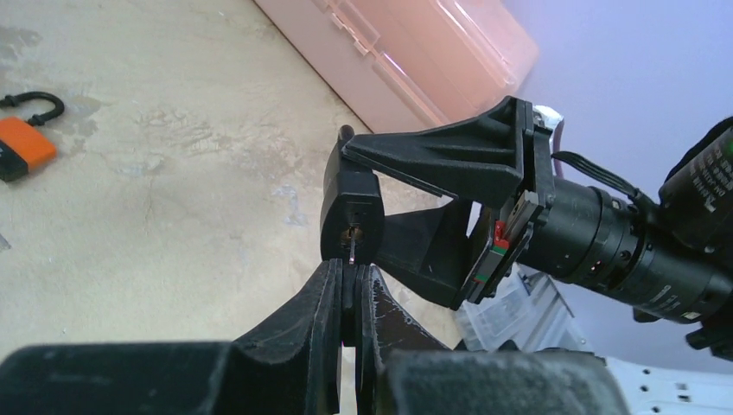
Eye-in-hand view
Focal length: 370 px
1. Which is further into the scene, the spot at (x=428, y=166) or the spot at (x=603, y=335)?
spot at (x=603, y=335)
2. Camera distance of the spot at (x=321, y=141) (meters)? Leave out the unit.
0.522
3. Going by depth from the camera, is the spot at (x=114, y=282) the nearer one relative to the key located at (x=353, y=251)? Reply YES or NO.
NO
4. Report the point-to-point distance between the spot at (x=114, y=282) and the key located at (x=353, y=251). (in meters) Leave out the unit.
0.251
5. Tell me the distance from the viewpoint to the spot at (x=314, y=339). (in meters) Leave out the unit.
0.074
